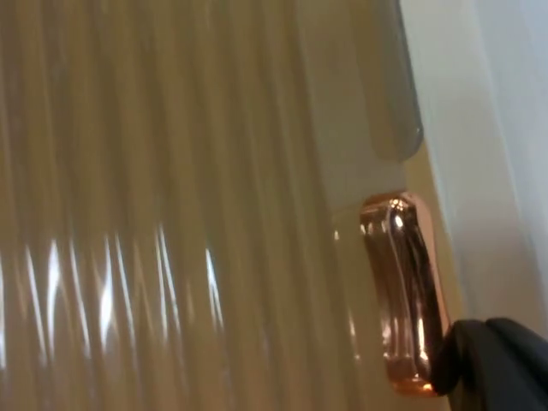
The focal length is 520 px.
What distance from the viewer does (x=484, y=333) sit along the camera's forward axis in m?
0.133
